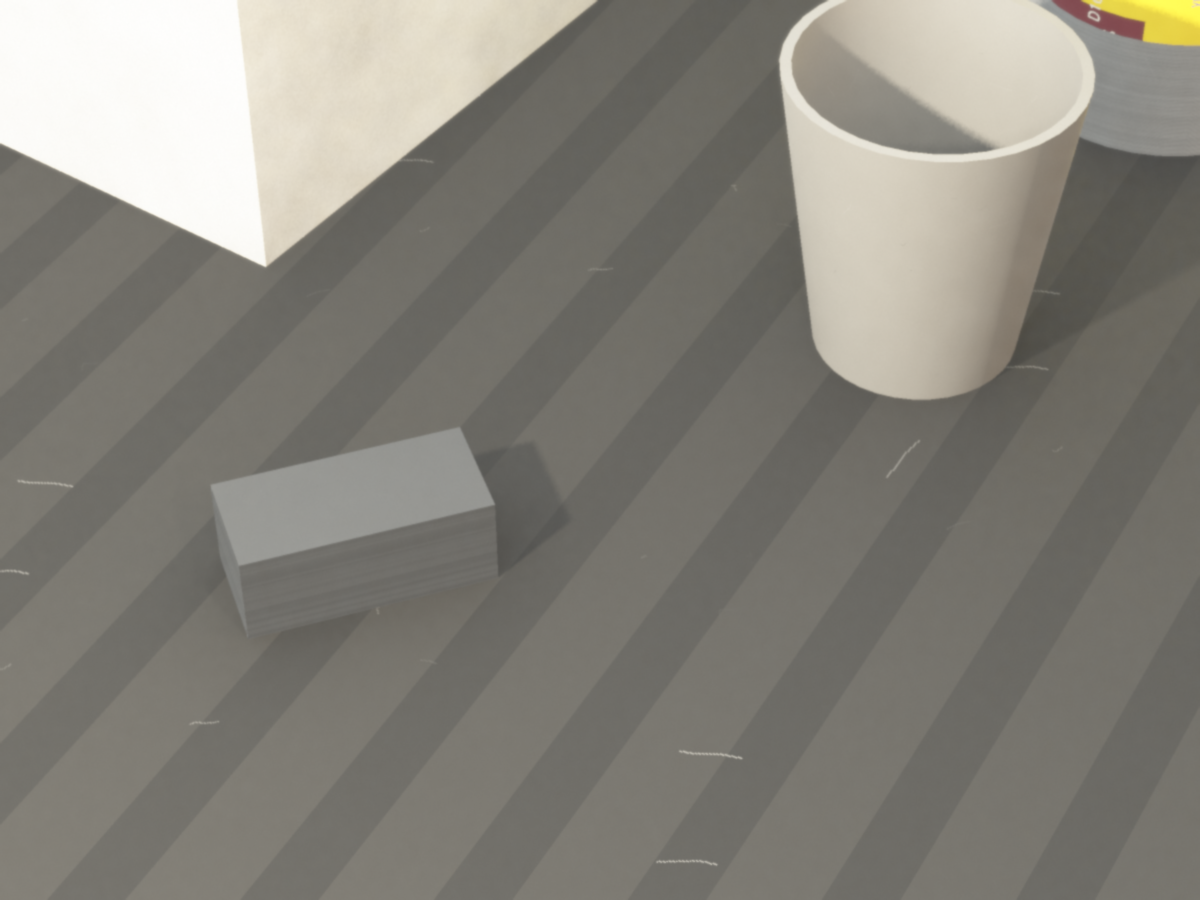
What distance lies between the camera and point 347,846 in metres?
0.672

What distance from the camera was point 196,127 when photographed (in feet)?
2.661

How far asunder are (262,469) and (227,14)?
123 mm

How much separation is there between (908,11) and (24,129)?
0.270m

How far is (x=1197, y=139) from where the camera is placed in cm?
86.1

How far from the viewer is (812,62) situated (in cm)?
76.7

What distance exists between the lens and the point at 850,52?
777 mm

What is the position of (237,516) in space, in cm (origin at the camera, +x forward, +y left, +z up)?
(71.6, 9.0, -1.7)

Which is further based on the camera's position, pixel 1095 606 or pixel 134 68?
pixel 134 68

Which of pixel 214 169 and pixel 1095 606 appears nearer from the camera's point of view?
pixel 1095 606

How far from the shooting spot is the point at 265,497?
721 mm

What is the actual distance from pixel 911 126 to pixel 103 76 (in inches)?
9.06

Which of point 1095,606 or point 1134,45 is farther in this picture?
point 1134,45

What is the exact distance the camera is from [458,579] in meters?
0.732

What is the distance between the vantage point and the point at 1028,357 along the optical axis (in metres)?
0.798

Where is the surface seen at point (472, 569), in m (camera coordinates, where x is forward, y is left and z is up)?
(0.731, 0.032, -0.030)

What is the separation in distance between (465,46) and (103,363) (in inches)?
6.16

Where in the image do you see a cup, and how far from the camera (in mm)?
(922,223), 733 mm
